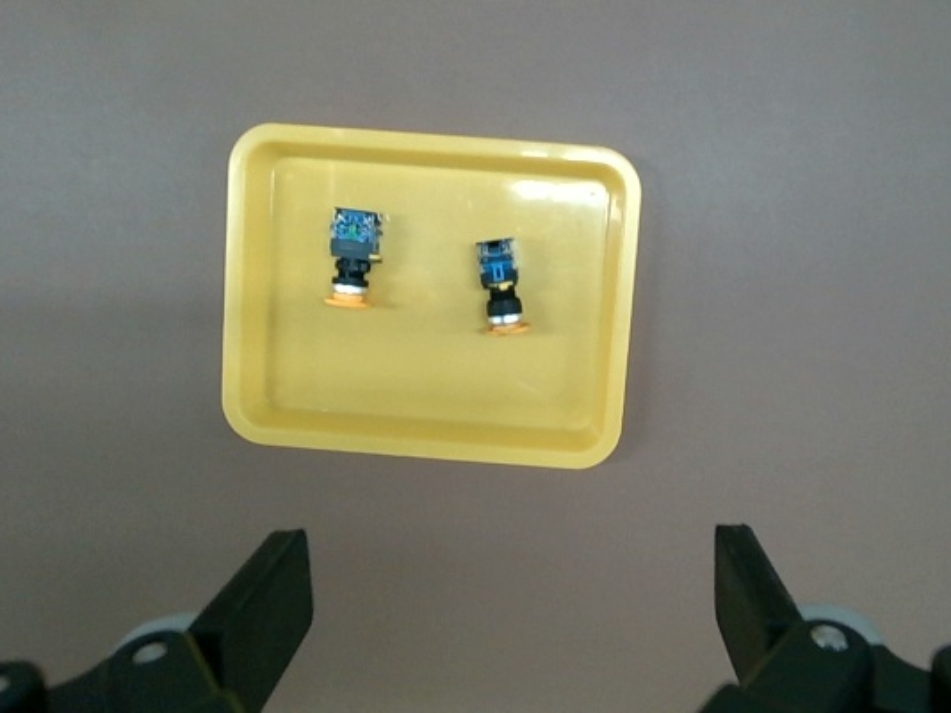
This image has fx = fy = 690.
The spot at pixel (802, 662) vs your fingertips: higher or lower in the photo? lower
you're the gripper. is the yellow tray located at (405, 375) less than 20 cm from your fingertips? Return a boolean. false
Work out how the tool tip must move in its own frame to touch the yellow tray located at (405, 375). left 11.7 cm; down 6.5 cm; forward 42.6 cm
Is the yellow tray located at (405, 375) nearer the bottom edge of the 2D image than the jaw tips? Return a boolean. false
